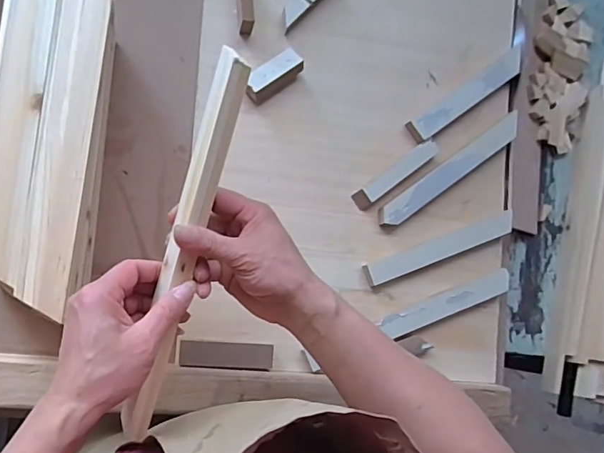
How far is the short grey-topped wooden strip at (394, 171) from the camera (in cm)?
61.2
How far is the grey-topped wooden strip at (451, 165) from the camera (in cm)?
62.5
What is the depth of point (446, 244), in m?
0.612
